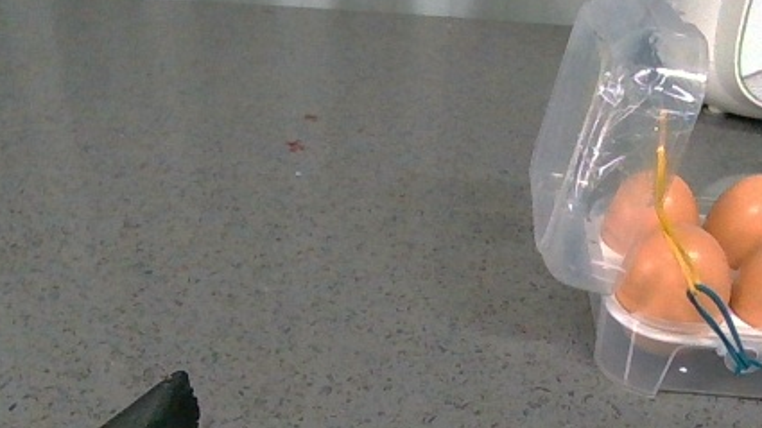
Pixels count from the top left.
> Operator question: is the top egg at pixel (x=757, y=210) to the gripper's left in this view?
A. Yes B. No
B. No
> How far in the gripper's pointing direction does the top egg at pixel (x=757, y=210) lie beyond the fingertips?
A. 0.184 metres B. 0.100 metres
A. 0.184 metres
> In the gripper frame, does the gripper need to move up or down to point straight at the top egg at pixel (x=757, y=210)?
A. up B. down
B. down
